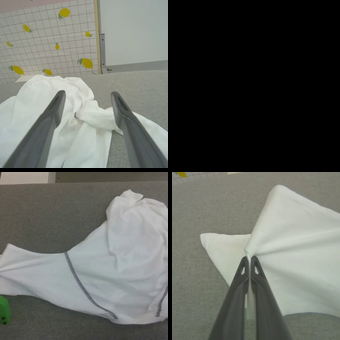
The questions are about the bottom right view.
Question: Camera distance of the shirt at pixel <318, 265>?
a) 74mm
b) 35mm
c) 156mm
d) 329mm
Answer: c

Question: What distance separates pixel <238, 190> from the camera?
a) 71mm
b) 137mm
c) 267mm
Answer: c

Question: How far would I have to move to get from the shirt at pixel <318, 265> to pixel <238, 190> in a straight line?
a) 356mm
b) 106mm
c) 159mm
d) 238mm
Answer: d

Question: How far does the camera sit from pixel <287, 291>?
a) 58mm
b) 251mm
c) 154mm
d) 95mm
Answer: c

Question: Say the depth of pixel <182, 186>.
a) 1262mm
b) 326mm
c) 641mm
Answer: b

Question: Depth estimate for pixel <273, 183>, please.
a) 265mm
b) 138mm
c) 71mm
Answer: a

